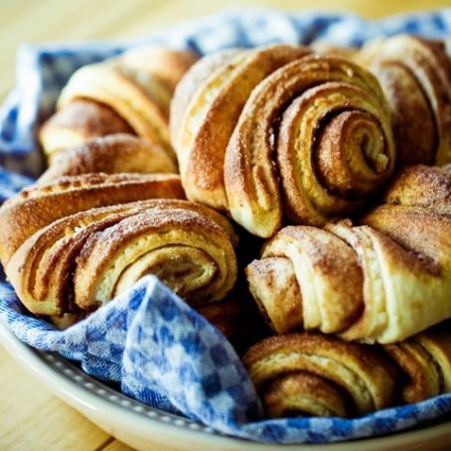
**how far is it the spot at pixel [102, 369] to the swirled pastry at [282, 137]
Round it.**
0.11 m

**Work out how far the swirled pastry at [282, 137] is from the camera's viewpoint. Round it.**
0.41 m

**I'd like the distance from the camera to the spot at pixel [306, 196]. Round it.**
0.41 m

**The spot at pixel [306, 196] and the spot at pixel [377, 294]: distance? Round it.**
0.06 m

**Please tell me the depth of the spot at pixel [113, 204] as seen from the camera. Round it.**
0.42 m

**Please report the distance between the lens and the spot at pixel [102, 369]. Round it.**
0.39 m

